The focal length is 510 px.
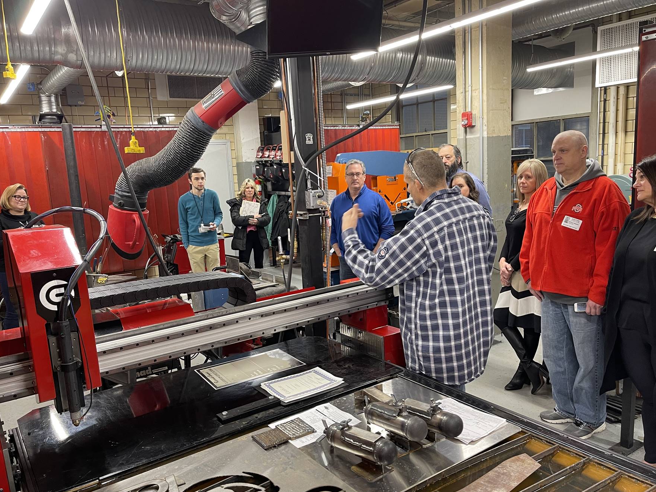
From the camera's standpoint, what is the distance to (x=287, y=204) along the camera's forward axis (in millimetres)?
7334

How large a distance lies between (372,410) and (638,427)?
2312 millimetres

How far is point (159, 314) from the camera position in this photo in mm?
2064

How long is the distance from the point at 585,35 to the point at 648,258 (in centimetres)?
880

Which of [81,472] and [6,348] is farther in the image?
[6,348]

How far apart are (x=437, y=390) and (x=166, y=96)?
873 centimetres

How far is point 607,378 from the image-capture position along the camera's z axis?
243 centimetres

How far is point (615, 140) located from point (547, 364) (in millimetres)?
6535

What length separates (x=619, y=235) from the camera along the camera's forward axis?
2364mm

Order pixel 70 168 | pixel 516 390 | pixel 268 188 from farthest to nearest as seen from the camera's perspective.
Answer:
pixel 268 188 > pixel 70 168 > pixel 516 390

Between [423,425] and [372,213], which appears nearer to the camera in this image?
[423,425]

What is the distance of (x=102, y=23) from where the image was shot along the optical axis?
4683mm

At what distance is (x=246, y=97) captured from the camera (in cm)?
226

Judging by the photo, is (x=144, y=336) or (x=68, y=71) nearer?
(x=144, y=336)

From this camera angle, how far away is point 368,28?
6.42ft

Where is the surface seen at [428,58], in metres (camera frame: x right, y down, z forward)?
(1.40, -2.60, 7.10)

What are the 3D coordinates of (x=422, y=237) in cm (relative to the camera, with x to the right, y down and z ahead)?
(32, -3, 175)

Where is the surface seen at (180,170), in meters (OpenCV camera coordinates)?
(-0.72, -0.37, 2.50)

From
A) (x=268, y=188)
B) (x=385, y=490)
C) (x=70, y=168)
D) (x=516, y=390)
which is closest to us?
(x=385, y=490)

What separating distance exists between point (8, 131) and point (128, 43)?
6.65ft

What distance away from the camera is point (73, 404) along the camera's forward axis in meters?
1.21

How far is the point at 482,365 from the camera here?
1933 millimetres

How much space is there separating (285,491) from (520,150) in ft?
23.1
